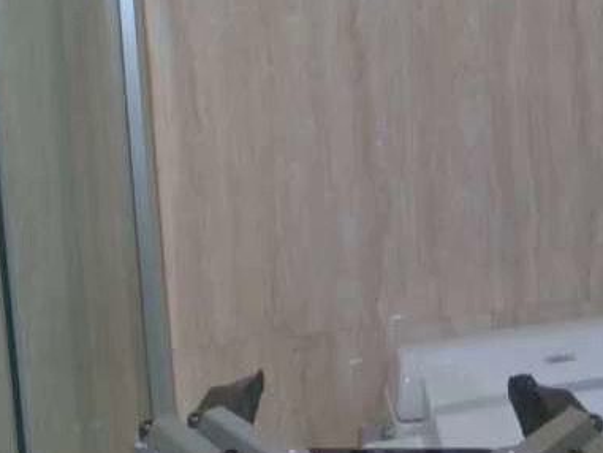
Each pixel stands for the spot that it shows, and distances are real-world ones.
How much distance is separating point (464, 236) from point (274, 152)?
1.156ft

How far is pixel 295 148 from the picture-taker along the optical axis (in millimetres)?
891

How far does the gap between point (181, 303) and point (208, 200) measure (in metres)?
0.140

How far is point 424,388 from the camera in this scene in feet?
2.195

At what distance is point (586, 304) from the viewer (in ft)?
2.931

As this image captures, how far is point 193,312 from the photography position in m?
0.909

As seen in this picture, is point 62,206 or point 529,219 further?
point 529,219

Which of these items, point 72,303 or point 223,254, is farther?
point 223,254

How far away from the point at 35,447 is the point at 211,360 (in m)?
0.346

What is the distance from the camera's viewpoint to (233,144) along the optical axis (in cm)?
89.5

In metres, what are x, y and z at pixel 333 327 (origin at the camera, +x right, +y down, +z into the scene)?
(0.058, 0.132, 0.905)

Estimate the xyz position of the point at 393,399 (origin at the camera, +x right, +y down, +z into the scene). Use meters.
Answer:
(0.138, 0.193, 0.752)

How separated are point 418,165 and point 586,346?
1.157 ft

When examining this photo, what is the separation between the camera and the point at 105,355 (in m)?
0.820

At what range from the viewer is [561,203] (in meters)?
0.883

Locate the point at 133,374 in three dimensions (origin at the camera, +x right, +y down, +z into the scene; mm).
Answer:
(-267, 179, 872)

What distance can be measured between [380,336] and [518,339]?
0.249 meters

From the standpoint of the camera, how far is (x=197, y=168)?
900 millimetres

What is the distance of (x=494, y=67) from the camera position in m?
0.873

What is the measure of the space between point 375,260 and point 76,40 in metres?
0.521
